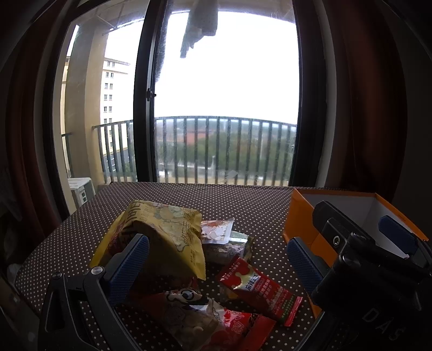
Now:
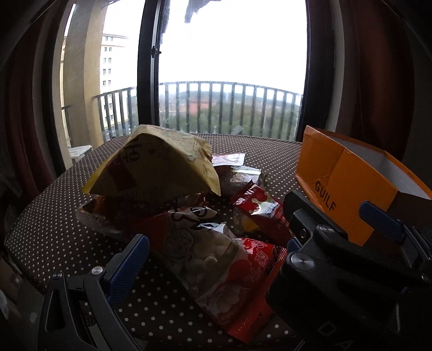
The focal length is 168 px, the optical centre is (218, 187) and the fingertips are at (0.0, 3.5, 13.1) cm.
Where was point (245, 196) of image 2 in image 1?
[229, 271]
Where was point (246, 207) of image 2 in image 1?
[229, 282]
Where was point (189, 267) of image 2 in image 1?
[182, 331]
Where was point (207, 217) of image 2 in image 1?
[194, 300]
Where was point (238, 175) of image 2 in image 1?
[226, 244]
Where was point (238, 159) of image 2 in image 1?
[226, 230]
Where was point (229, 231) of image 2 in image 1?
[214, 303]
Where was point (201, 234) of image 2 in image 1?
[190, 312]
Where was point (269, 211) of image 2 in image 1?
[250, 284]
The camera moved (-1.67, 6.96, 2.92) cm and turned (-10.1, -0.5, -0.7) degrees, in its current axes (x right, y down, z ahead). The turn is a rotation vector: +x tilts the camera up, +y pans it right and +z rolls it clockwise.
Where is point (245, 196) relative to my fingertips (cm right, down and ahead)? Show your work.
Same point in image 1: (229, 271)
Lens distortion: too large to triangulate
Estimated depth ~ 21.3 cm
Right of the camera = (x - centre x) * depth / focal length = (245 - 218) * 21.3 / 168 = 3.4 cm
Down from the camera = (y - centre y) * depth / focal length = (196 - 187) * 21.3 / 168 = 1.1 cm
Offset = (right, down, depth) - fingertips = (3.4, 1.1, 21.3) - (0.0, 3.5, 13.1) = (3.4, -2.4, 8.2) cm
Between the fingers? no
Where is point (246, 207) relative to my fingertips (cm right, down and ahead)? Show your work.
Same point in image 1: (229, 282)
Lens distortion: too large to triangulate
Estimated depth ~ 19.8 cm
Right of the camera = (x - centre x) * depth / focal length = (246 - 218) * 19.8 / 168 = 3.3 cm
Down from the camera = (y - centre y) * depth / focal length = (207 - 187) * 19.8 / 168 = 2.4 cm
Offset = (right, down, depth) - fingertips = (3.3, 2.4, 19.8) - (0.0, 3.5, 13.1) = (3.3, -1.1, 6.7) cm
Between the fingers? no
